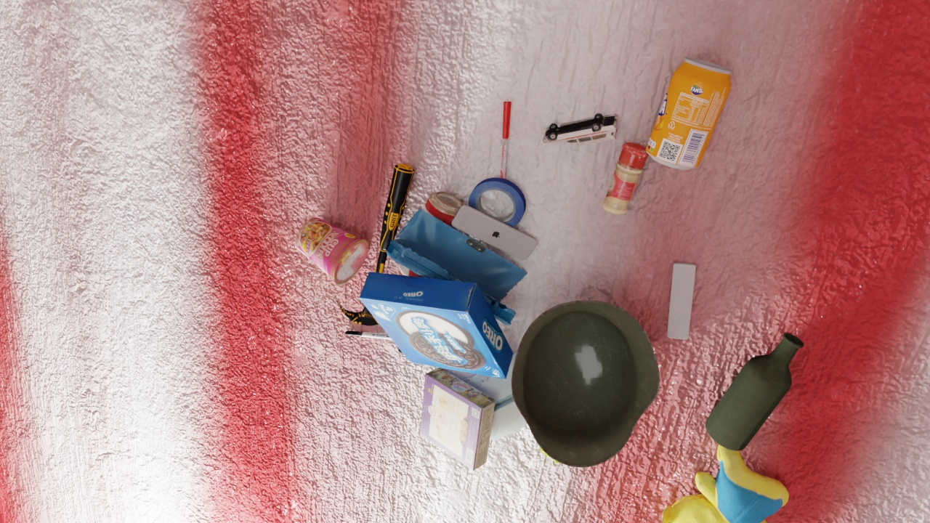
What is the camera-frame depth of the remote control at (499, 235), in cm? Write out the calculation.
Edge pixels: (455, 214), (533, 252)
Actual size across the view ~ 14.3 cm
Apparent size = sqrt((533 - 455)**2 + (252 - 214)**2) = 87 px
Focal length ~ 670 px
Distance = focal length * actual size / apparent size = 670 * 14.3 / 87 = 110.1 cm
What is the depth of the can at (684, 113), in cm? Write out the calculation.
Edge pixels: (708, 62), (667, 166)
Actual size across the view ~ 15.7 cm
Apparent size = sqrt((708 - 667)**2 + (166 - 62)**2) = 112 px
Distance = focal length * actual size / apparent size = 670 * 15.7 / 112 = 93.9 cm
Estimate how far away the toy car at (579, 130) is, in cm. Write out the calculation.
Edge pixels: (543, 135), (616, 126)
Actual size across the view ~ 11.2 cm
Apparent size = sqrt((616 - 543)**2 + (135 - 126)**2) = 74 px
Distance = focal length * actual size / apparent size = 670 * 11.2 / 74 = 101.4 cm
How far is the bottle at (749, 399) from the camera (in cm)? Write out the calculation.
Edge pixels: (797, 337), (717, 443)
Actual size across the view ~ 20.8 cm
Apparent size = sqrt((797 - 717)**2 + (443 - 337)**2) = 133 px
Distance = focal length * actual size / apparent size = 670 * 20.8 / 133 = 104.8 cm
